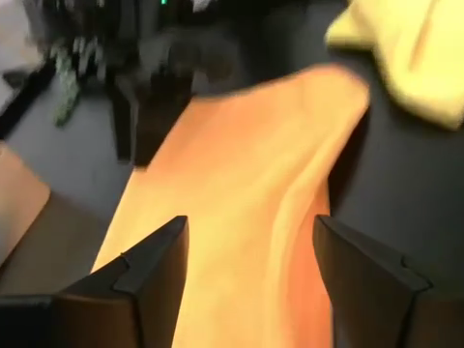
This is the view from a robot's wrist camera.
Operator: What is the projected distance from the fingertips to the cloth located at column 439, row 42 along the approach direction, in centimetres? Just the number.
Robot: 13.4
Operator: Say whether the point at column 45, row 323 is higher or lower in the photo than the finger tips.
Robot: lower
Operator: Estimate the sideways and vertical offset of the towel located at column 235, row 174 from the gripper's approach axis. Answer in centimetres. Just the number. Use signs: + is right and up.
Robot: (-0.2, -2.7)
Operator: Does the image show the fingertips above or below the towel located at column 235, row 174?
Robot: below
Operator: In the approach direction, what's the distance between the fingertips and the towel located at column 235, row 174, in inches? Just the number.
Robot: 5.4
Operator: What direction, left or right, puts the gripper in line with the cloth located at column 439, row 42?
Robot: right
